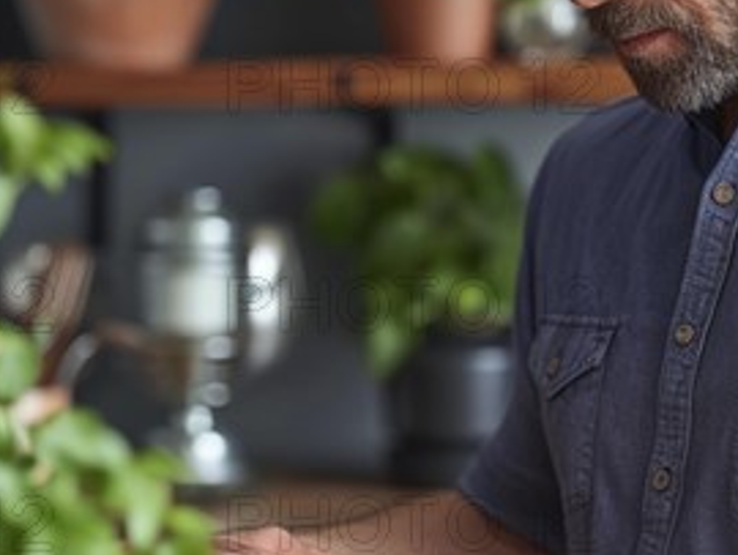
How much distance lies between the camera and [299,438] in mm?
3115

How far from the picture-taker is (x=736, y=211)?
159 centimetres

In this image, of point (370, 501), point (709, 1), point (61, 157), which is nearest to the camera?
point (61, 157)

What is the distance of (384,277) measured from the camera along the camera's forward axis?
2894 millimetres

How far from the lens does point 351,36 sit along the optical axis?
10.3ft

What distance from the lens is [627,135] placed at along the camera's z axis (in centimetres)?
183

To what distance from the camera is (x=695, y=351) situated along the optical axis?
5.20 feet

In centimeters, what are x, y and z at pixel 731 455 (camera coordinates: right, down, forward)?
(23, 11, 155)

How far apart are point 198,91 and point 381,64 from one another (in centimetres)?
23

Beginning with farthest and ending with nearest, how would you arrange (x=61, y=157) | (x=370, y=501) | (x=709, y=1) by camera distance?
(x=370, y=501) > (x=709, y=1) > (x=61, y=157)

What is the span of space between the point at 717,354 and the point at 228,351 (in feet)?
4.65

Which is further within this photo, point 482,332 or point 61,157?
point 482,332

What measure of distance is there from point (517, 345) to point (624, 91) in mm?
894

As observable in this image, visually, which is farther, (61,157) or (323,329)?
(323,329)

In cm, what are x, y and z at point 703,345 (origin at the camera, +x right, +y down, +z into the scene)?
(22, 5, 158)

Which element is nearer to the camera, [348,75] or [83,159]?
[83,159]

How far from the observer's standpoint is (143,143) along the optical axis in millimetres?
3173

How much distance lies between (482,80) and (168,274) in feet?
1.49

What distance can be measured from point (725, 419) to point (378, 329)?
4.42ft

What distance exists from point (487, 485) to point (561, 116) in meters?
1.26

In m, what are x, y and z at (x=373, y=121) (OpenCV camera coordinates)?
(0.01, -0.20, 3.09)

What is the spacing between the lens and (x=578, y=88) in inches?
107

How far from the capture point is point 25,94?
291cm
